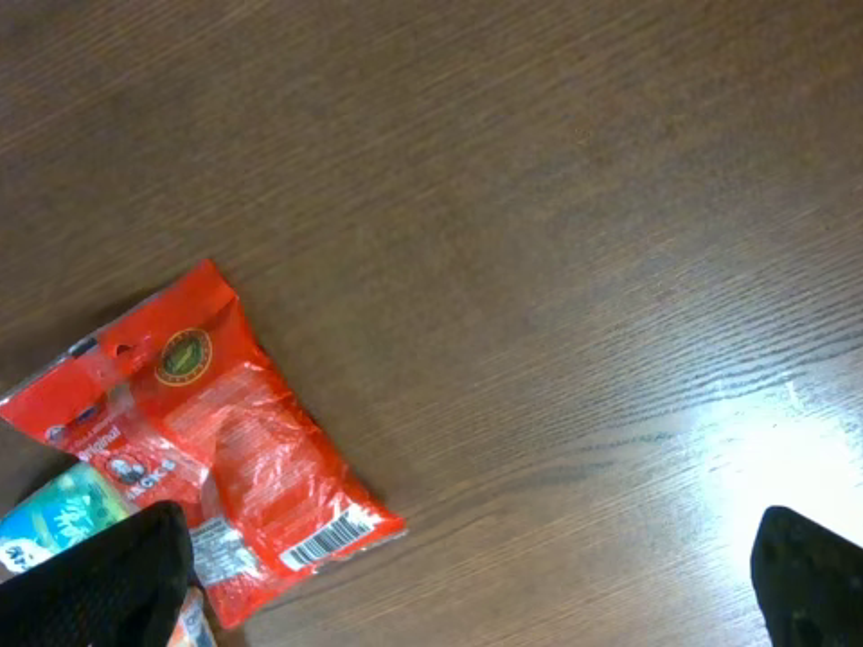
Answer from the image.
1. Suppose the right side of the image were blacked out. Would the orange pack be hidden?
no
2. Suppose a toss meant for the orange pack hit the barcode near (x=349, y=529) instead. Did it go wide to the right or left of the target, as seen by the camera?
right
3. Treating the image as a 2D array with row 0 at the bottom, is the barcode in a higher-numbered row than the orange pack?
no
